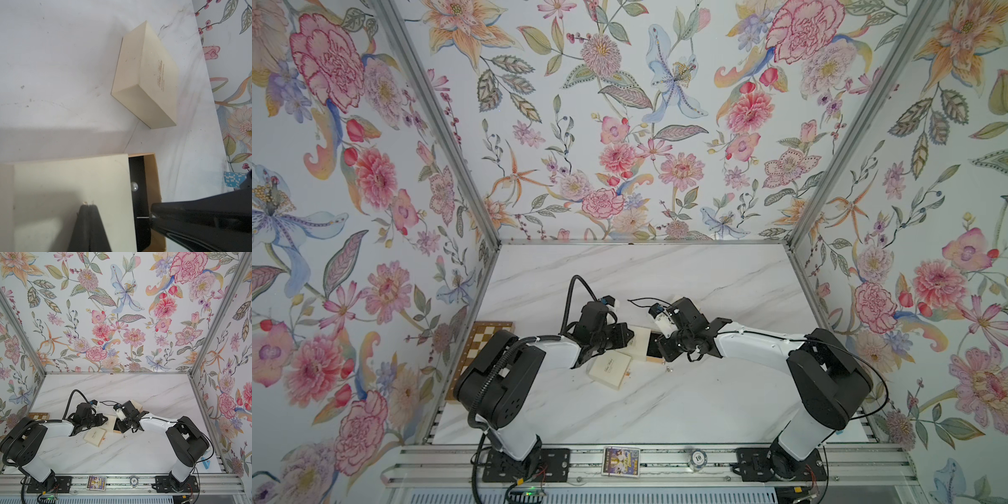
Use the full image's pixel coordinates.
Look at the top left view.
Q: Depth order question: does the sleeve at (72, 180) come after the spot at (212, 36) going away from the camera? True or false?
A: false
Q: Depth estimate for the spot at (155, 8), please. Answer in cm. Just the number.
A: 33.1
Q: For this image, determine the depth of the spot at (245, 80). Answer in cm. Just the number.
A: 60.8
